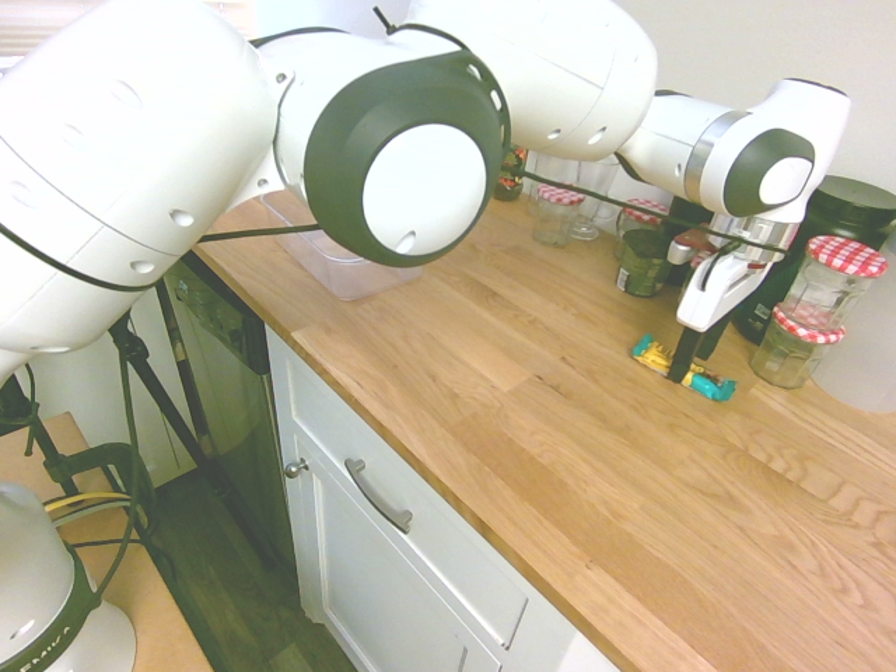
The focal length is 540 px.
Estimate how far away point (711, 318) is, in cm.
59.7
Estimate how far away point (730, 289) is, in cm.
60.8
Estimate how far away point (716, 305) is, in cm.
58.3
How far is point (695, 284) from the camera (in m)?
0.586
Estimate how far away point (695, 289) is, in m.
0.587
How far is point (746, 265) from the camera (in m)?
0.602
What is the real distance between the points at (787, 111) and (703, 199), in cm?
10.2
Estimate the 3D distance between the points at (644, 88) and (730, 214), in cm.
21.9
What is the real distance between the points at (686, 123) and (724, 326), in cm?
29.8
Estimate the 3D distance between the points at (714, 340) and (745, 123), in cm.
32.0
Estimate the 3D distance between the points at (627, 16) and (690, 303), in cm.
33.5
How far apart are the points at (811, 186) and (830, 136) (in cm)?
5.0
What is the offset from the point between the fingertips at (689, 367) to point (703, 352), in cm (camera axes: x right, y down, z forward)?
2.9, -2.0, 2.2
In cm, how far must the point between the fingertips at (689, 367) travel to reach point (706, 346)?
4.4
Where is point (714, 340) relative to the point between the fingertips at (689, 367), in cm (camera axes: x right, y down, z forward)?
3.7, -3.5, 0.6
